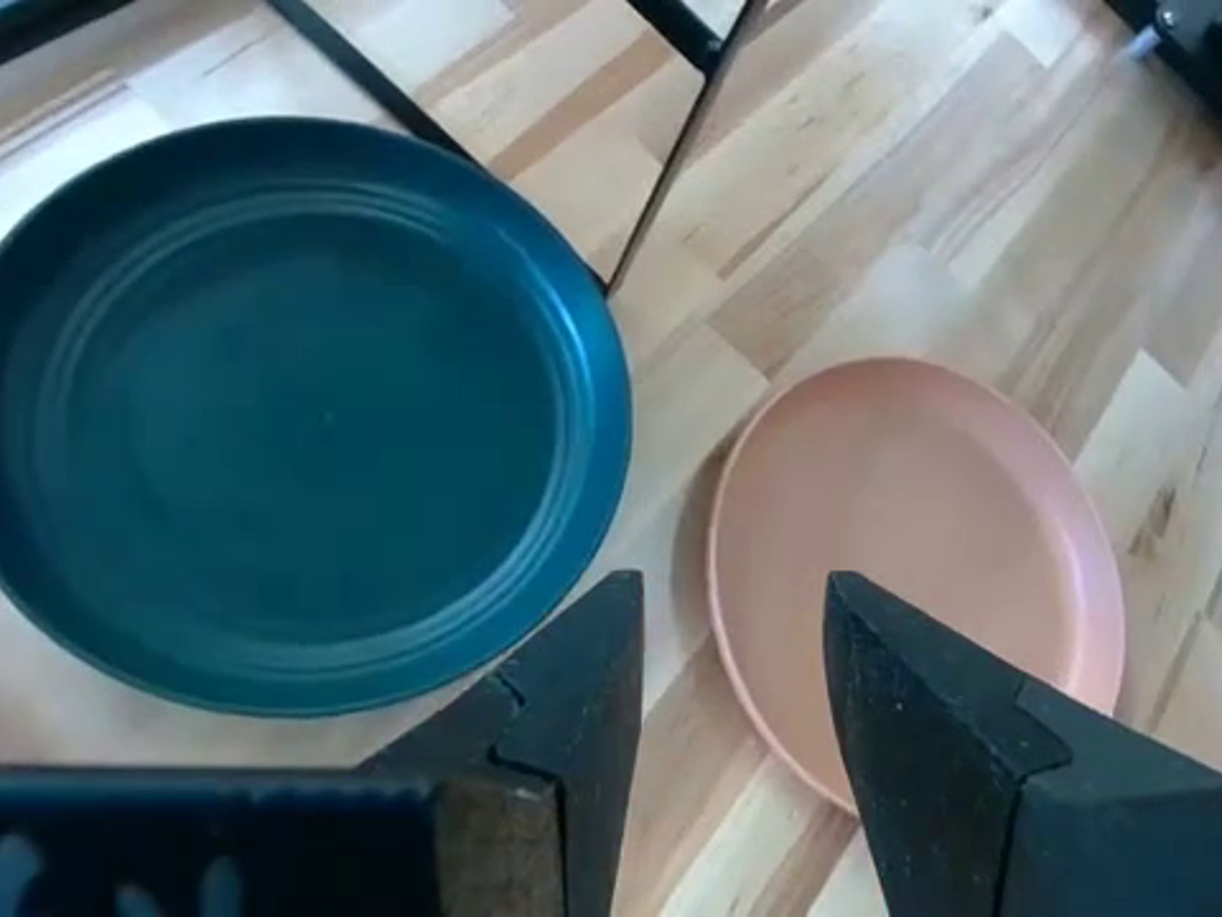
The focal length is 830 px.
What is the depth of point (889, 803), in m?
0.08
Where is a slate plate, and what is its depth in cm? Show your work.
Position in the image: (271, 411)
Edge pixels: (283, 118), (283, 717)
Size in the image = 717 − 118 = 599 px
True size ≈ 19.5 cm
Distance = focal length × true size / size in the image = 830 × 19.5 / 599 = 27.0 cm
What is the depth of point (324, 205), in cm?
28.8
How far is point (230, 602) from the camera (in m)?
0.25
